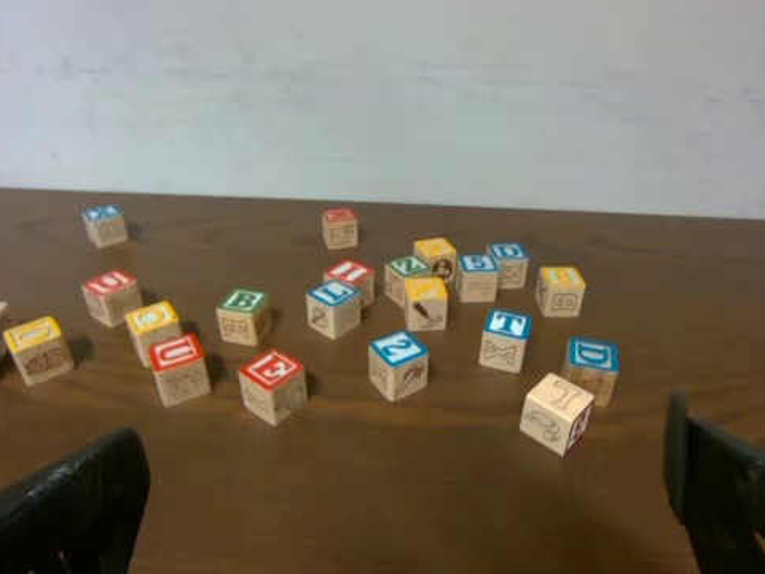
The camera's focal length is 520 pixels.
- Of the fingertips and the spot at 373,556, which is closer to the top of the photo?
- the fingertips
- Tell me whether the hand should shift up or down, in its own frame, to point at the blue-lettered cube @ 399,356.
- down
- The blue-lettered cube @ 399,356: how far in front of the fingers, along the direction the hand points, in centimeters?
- 21.0 cm
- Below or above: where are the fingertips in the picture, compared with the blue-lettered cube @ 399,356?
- below
